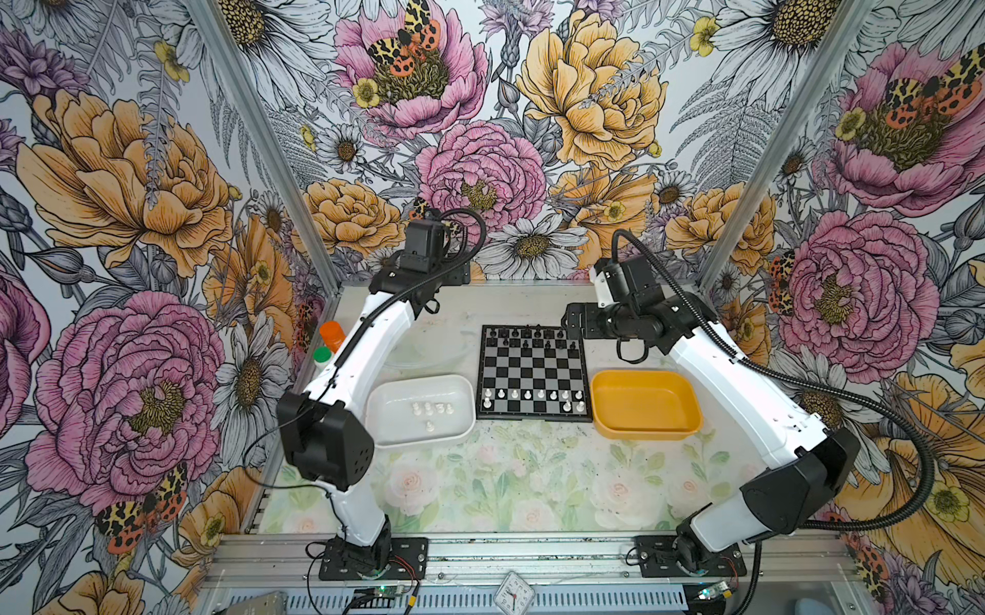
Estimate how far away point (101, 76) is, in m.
0.55
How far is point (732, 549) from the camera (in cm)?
75.5
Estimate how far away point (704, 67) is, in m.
0.83
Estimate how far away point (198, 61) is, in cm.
73.4
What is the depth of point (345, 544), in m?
0.64
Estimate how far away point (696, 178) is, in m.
1.02
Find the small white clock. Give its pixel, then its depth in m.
(513, 596), 0.695 m
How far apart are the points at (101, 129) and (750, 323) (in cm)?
137.9
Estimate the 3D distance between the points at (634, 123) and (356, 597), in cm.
116.1
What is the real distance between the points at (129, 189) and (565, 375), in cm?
90.8
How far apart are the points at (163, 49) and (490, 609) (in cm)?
112.2
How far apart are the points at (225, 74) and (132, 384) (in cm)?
63.1
